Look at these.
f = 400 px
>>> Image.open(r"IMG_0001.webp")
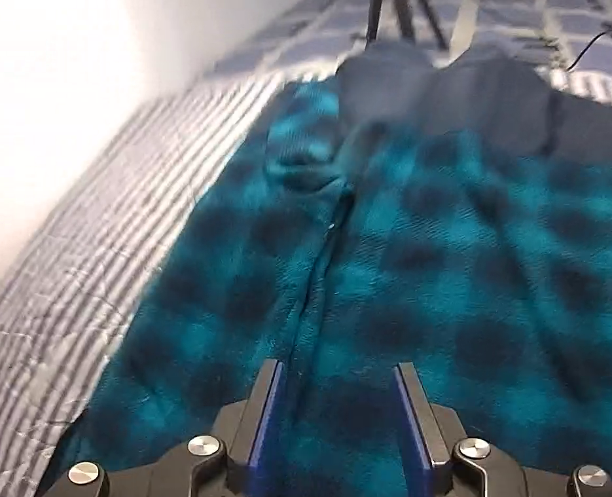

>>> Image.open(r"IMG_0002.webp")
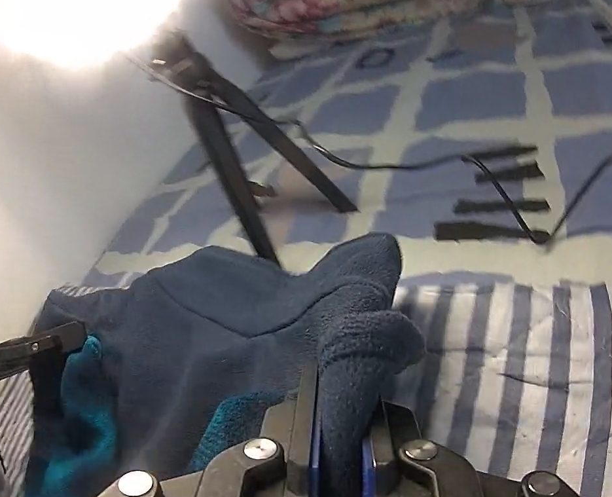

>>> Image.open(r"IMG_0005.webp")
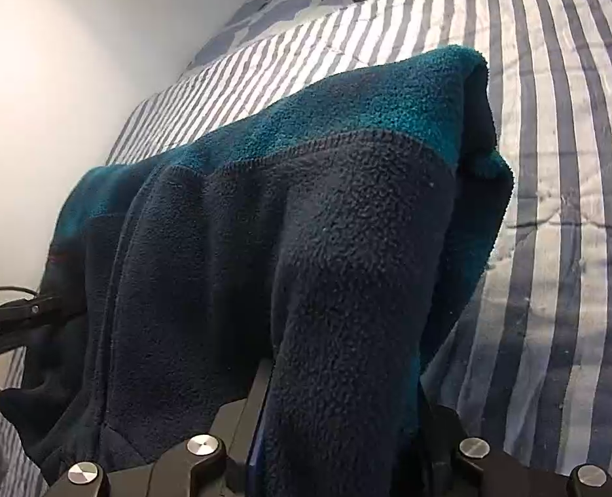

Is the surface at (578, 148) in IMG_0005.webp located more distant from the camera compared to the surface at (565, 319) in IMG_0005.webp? Yes.
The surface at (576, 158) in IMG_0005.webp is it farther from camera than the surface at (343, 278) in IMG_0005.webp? Yes.
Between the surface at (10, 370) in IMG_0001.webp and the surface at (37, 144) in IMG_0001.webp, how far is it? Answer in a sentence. The straight-line distance between the surface at (37, 144) in IMG_0001.webp and the surface at (10, 370) in IMG_0001.webp is 30.8 cm.
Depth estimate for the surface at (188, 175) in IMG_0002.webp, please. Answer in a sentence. From the lens, the surface at (188, 175) in IMG_0002.webp is about 58.6 cm away.
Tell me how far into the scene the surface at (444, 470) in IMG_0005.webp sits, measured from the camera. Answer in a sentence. Looking through the camera, the surface at (444, 470) in IMG_0005.webp is about 6.8 cm away.
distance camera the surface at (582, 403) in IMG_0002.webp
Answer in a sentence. From the lens, the surface at (582, 403) in IMG_0002.webp is about 13.9 cm away.
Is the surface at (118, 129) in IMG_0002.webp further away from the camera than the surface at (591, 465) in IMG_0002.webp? Yes.
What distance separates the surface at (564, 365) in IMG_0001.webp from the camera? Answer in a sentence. The distance between the lens and the surface at (564, 365) in IMG_0001.webp is 17.2 cm.
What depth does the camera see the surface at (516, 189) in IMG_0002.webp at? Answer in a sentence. The distance between the lens and the surface at (516, 189) in IMG_0002.webp is 26.1 cm.
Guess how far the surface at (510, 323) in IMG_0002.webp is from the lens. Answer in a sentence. The depth of the surface at (510, 323) in IMG_0002.webp is 18.4 cm.
